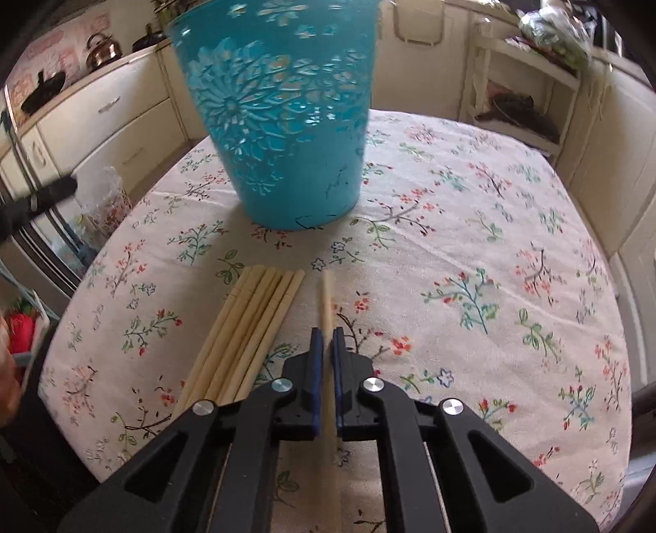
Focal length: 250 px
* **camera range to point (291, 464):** 0.092 m.
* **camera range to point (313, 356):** 0.096 m.
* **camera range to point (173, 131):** 1.098 m.
